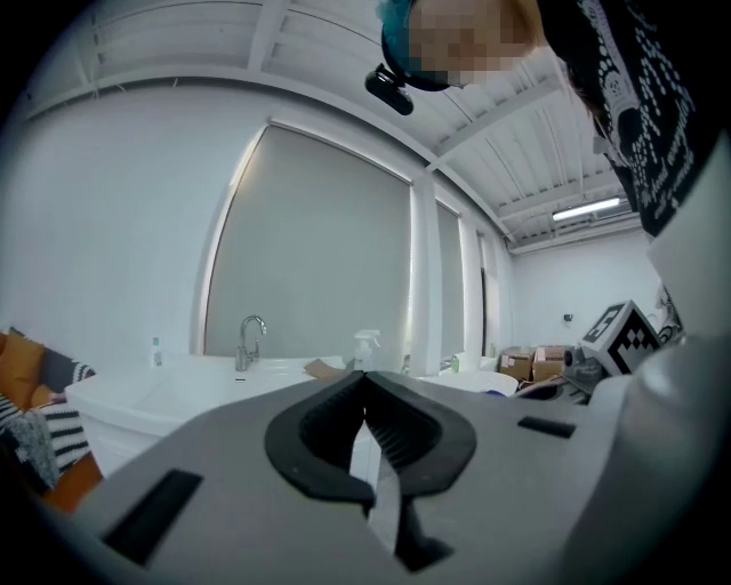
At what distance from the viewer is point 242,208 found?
0.886 meters

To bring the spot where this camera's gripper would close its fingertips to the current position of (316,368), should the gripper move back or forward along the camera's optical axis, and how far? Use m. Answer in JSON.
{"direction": "forward", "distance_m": 0.685}

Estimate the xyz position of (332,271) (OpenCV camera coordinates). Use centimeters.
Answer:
(-21.1, -13.0, 117.2)

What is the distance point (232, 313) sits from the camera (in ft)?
2.710

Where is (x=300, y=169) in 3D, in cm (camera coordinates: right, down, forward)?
(-47.1, -91.0, 110.3)

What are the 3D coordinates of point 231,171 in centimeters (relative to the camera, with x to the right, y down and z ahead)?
(-79.0, -70.9, 75.7)

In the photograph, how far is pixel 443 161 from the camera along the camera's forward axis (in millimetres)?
1507

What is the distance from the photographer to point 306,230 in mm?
1095

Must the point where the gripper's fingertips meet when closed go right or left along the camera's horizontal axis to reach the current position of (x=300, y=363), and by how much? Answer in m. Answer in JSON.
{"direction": "left", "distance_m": 0.332}

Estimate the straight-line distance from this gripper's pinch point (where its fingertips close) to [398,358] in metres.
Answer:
1.448

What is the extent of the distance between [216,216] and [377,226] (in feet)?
3.825

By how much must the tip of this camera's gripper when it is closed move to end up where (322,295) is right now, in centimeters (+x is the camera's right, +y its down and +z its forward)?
(-27.8, -1.9, 100.8)

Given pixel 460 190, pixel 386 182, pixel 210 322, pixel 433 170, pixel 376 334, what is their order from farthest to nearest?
pixel 460 190 > pixel 433 170 > pixel 386 182 > pixel 210 322 > pixel 376 334

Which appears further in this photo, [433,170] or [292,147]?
[433,170]

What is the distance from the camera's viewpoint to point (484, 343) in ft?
7.883

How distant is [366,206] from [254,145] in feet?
3.303

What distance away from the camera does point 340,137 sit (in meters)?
1.238

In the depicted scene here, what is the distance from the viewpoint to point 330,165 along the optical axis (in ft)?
4.076

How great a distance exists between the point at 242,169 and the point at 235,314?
95.7cm

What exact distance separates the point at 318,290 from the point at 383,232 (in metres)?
0.774

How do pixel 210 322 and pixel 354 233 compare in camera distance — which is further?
pixel 354 233

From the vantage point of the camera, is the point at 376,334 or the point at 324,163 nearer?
the point at 376,334

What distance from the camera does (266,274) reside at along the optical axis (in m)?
0.943

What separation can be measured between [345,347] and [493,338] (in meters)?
2.519

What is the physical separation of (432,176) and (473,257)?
1.192m

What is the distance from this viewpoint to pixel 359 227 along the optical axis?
1.322 meters

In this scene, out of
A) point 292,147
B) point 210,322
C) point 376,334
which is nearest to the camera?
point 376,334
